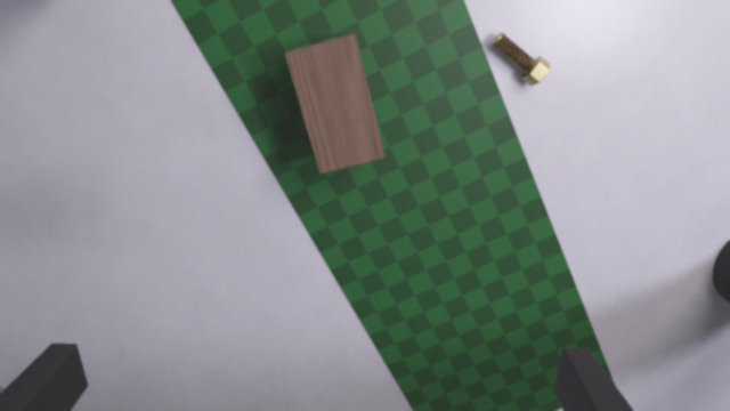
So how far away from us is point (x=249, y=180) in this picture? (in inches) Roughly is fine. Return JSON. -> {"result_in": 17}
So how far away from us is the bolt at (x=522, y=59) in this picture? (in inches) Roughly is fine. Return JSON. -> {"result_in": 15}
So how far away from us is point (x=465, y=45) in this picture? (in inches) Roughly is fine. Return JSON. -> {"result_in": 15}
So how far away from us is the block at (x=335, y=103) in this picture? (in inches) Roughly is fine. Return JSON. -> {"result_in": 14}
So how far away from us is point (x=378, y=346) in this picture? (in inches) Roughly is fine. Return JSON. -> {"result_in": 19}
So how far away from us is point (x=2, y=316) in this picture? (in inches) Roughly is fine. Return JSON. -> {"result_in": 18}
